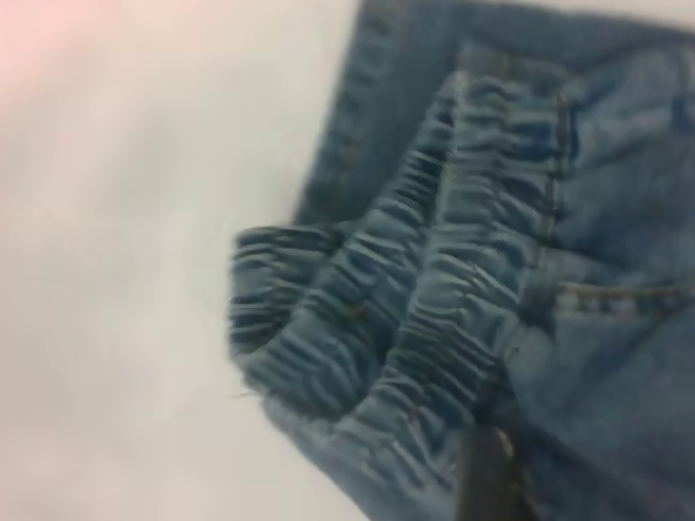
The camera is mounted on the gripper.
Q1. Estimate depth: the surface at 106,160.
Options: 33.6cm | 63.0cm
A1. 33.6cm

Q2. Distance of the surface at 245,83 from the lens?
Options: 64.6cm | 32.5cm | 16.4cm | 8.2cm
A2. 32.5cm

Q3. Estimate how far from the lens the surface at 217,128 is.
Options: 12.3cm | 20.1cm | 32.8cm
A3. 32.8cm

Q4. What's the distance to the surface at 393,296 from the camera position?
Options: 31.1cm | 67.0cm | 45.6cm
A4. 31.1cm

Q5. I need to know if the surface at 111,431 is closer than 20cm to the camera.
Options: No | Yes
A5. No

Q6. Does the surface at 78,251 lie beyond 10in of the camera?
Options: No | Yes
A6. Yes

